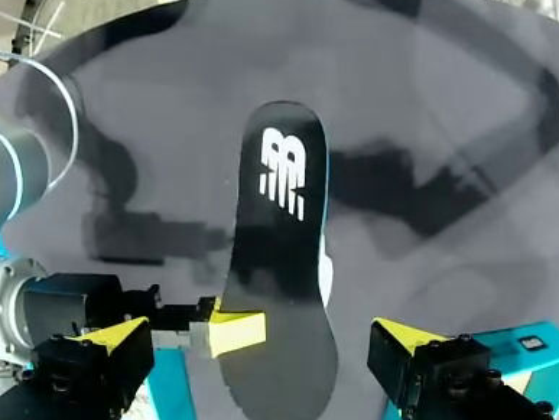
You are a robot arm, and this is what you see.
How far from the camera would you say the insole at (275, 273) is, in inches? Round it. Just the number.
8

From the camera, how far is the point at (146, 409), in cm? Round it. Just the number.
49

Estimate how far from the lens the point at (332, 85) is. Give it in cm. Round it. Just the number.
45

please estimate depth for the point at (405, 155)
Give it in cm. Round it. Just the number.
44

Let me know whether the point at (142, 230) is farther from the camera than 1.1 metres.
no

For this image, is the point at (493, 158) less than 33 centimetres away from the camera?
no

